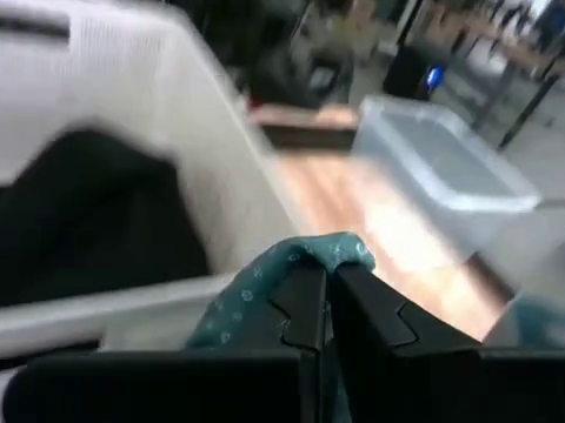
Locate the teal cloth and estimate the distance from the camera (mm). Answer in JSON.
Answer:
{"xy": [296, 254], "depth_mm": 102}

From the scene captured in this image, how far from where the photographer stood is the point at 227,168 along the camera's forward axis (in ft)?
1.011

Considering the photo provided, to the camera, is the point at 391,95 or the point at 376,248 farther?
the point at 391,95

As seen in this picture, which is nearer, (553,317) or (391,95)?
(553,317)

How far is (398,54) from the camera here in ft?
12.014

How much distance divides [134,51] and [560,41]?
3828 mm

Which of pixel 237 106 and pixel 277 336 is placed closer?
pixel 277 336

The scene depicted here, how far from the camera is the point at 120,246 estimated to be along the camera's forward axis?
24.3 centimetres

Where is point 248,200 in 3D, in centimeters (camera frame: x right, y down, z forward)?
(-2.3, -0.8, 27.3)

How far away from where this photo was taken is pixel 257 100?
1.379 ft

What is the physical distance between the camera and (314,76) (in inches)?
17.95

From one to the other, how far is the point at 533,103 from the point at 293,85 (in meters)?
3.813

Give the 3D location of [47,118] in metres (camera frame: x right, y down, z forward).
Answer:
(-0.265, -0.106, 0.440)

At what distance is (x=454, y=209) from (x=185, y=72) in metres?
0.343

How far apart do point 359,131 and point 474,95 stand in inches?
134.41

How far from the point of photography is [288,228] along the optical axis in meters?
0.224

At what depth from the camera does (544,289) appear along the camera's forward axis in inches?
82.01

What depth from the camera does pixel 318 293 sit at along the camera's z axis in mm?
79
